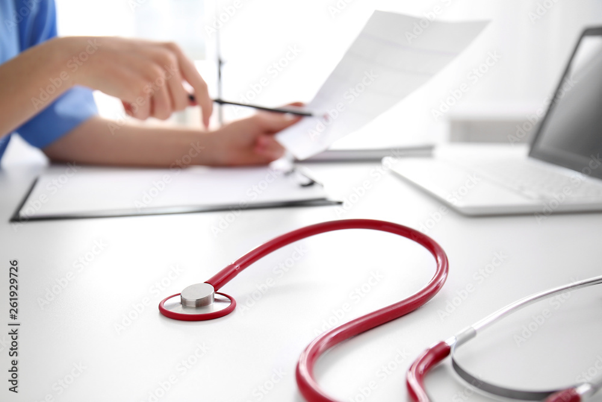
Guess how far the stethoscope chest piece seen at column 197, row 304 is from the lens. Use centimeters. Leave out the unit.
48.0
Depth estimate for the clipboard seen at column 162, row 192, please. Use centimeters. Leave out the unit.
70.5
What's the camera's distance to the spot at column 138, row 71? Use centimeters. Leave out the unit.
69.3
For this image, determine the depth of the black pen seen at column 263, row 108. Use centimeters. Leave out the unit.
71.6
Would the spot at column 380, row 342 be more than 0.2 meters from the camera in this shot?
yes
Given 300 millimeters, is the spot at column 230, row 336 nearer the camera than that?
no
